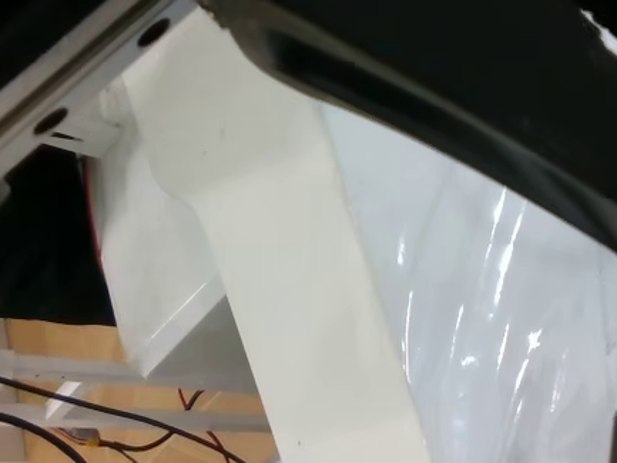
- is the camera less than 2000 millimeters away from pixel (x=87, y=420)
- Yes.
- Which is further into the scene, pixel (x=178, y=386) or pixel (x=305, y=160)?
- Pixel (x=178, y=386).
- Camera distance of pixel (x=79, y=268)?
- Approximately 1124 millimeters.
